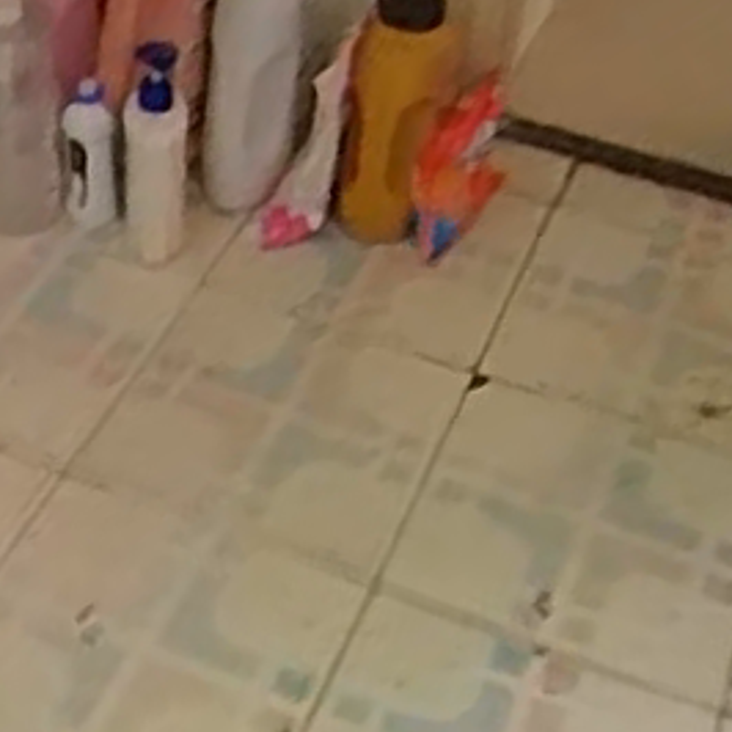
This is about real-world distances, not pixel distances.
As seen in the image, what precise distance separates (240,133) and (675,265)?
37.3 cm

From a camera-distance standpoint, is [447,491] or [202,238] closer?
[447,491]

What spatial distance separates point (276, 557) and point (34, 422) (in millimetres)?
210

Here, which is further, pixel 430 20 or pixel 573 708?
pixel 430 20

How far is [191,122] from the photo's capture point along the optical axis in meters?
1.36

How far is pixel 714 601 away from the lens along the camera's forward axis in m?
1.10

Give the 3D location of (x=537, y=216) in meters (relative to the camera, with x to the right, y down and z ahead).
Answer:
(0.145, -0.127, 1.397)

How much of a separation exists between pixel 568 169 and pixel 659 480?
1.107ft

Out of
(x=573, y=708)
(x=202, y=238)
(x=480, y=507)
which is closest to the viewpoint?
(x=573, y=708)

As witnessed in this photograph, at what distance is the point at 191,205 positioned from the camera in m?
1.38

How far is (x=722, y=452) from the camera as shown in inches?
47.82

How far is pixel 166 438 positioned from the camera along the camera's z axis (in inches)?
48.78

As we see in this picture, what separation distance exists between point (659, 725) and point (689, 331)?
0.34m

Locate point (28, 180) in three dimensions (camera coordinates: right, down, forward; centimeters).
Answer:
(-28.1, -15.5, 134.7)

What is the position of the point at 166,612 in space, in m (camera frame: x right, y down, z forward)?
(-0.132, 0.163, 1.091)

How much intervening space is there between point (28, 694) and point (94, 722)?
0.155 ft

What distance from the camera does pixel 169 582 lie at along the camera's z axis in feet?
3.67

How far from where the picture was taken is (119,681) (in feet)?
3.42

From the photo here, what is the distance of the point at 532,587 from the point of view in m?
1.11

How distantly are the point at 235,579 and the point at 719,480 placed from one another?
1.163ft

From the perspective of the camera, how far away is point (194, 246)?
4.418ft

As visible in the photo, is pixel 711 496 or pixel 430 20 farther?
pixel 430 20

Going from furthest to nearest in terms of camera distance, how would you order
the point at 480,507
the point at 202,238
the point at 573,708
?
the point at 202,238, the point at 480,507, the point at 573,708
